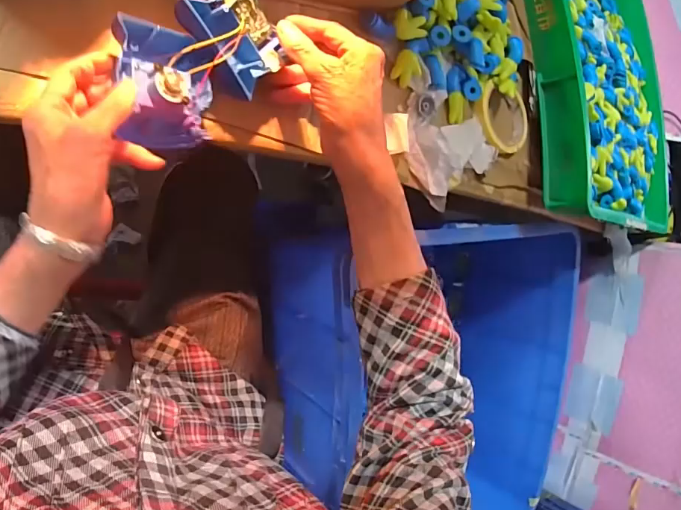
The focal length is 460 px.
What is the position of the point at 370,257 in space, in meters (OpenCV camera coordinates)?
(0.024, 0.002, 0.362)

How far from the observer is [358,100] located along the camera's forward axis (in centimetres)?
32.0

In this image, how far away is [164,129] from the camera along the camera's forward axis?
32.3 cm

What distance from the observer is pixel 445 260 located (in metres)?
0.915

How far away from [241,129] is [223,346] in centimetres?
25.0

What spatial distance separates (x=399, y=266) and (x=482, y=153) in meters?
0.256

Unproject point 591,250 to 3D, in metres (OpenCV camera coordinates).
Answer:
(0.508, -0.011, 0.813)

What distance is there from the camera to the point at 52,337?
1.327 ft

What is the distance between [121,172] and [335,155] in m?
0.819

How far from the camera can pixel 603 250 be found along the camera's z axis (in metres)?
0.816

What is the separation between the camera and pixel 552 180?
554 millimetres

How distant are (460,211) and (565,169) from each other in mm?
493

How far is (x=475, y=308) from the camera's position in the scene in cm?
94.1

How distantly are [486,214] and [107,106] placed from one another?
941 mm

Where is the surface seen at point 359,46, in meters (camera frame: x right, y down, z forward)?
(0.022, -0.163, 0.336)

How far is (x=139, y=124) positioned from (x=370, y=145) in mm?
174

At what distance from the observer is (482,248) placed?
92.6 cm

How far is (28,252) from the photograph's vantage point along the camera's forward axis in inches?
8.80

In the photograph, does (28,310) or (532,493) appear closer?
(28,310)
